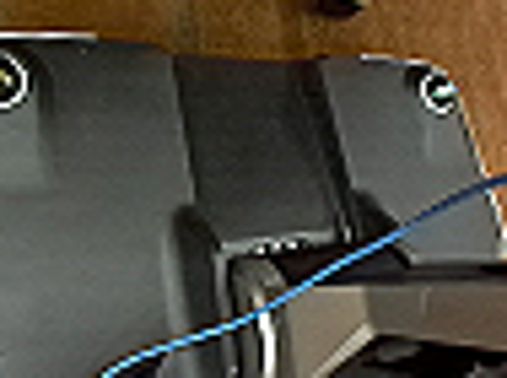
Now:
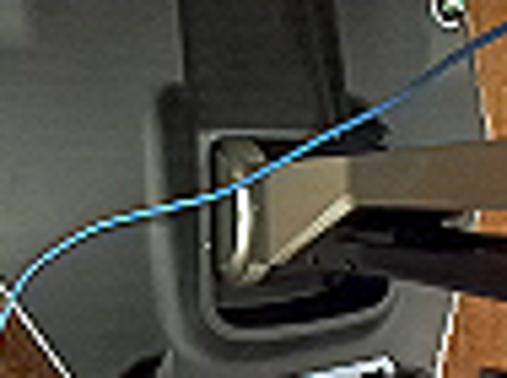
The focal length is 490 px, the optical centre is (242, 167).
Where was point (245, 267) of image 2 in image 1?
out of view
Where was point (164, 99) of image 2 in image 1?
[178, 223]
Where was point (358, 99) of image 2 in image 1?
[365, 197]
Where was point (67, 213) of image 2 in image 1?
[92, 349]
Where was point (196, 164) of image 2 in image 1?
[214, 282]
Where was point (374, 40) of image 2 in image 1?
[372, 134]
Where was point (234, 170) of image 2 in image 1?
[251, 290]
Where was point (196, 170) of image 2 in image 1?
[214, 288]
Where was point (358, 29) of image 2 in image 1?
[355, 126]
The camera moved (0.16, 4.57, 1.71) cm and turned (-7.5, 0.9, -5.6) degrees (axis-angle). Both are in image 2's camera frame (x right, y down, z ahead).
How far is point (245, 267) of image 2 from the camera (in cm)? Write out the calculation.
Same point in image 1: out of view, so can't triangulate
Depth ≈ 37.5 cm
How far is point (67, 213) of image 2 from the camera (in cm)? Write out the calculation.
Same point in image 1: (92, 349)
Lens distortion: small
Corrected for the turn = (92, 349) rotated by (7.5, -0.9, 5.6) degrees = (76, 265)
Shift in y = 265 - 213 = 52 px
Pixels from centre = 265 - 167 = 98 px
Depth = (focal length * move down - pixels from centre * move ahead) / shift = (490 * 4.57 - 98 * 1.71) / 52 = (2239.3 - 167.58) / 52 = 2071.72 / 52 = 39.8 cm
